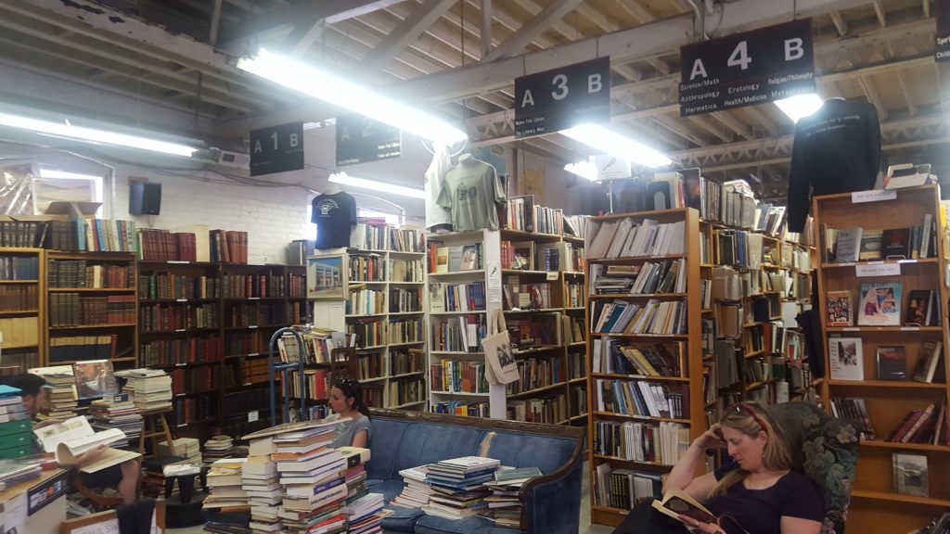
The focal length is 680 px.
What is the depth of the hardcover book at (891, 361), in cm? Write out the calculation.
Edge pixels: (892, 345), (892, 380)
True size ≈ 21.6 cm
Size in pixels = 380 - 345 = 35 px
Distance from the camera = focal length * true size / size in pixels = 680 * 21.6 / 35 = 419.7 cm
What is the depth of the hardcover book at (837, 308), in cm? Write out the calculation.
Edge pixels: (839, 290), (839, 327)
True size ≈ 23.5 cm
Size in pixels = 327 - 290 = 37 px
Distance from the camera = focal length * true size / size in pixels = 680 * 23.5 / 37 = 431.9 cm
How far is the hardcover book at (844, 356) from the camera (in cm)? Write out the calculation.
Edge pixels: (846, 337), (846, 380)
True size ≈ 27.8 cm
Size in pixels = 380 - 337 = 43 px
Distance from the camera = focal length * true size / size in pixels = 680 * 27.8 / 43 = 439.6 cm
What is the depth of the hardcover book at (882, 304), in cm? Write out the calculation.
Edge pixels: (858, 304), (901, 304)
True size ≈ 26.9 cm
Size in pixels = 901 - 858 = 43 px
Distance from the camera = focal length * true size / size in pixels = 680 * 26.9 / 43 = 425.4 cm
